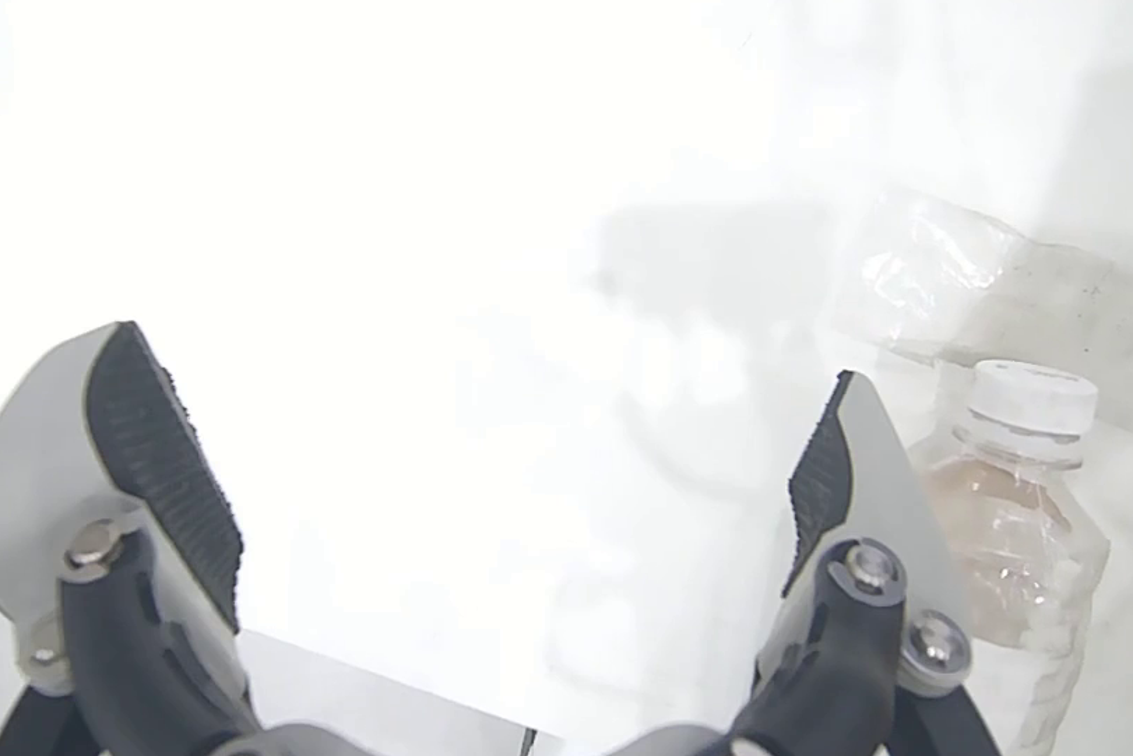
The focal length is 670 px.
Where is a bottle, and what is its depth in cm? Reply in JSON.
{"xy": [1028, 551], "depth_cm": 16.8}
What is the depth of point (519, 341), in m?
0.236
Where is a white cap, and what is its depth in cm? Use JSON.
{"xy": [1028, 397], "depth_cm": 16.5}
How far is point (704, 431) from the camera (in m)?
0.231
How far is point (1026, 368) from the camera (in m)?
0.187
